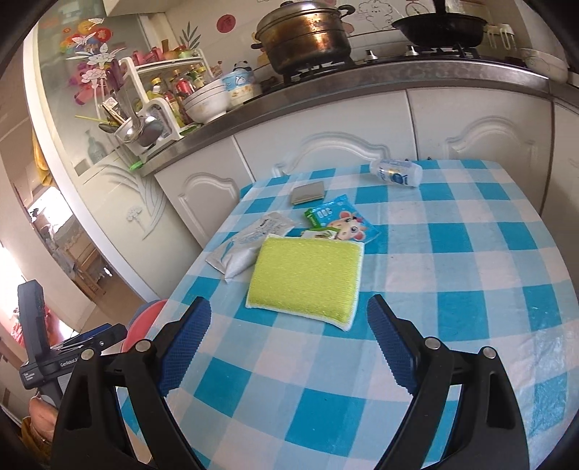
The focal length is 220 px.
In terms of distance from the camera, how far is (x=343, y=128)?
41.7cm

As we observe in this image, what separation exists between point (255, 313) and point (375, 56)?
0.554m

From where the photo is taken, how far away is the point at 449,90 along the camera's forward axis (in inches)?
10.79

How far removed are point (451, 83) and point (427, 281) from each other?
380 millimetres

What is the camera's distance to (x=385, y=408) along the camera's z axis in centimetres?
12.7

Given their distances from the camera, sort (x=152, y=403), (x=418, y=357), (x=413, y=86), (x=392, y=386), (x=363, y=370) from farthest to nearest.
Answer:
(x=413, y=86), (x=363, y=370), (x=392, y=386), (x=418, y=357), (x=152, y=403)

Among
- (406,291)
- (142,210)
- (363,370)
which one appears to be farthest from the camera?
(142,210)

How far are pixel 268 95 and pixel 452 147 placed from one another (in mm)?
404

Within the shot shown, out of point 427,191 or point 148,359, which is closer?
point 148,359

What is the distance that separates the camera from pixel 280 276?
242 mm

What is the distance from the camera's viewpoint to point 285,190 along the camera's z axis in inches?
18.58

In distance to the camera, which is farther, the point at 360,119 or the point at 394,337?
the point at 360,119

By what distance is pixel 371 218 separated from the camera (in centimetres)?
31.0

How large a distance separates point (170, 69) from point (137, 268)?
75.6 centimetres

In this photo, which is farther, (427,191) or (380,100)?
(380,100)

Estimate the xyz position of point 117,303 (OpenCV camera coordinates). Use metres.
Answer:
(-1.660, 0.614, 1.581)

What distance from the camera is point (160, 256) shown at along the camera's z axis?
792mm

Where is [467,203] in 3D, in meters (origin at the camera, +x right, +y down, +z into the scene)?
(0.268, -0.054, 0.257)

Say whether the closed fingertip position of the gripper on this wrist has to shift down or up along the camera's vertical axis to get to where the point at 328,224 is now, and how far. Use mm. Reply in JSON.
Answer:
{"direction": "up", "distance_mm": 56}

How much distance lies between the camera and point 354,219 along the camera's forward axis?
29.3 cm

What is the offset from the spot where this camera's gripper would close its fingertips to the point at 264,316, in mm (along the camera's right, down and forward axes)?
(-32, 52, 115)

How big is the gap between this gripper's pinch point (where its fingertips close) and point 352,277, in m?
0.104

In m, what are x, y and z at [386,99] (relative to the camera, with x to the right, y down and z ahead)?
(0.185, -0.272, 0.343)

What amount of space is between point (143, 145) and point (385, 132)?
0.679m

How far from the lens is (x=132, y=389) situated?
0.043m

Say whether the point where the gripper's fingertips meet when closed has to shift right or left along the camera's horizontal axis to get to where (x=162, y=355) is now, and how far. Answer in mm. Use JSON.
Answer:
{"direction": "left", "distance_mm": 49}

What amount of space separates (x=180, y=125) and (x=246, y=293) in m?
0.558
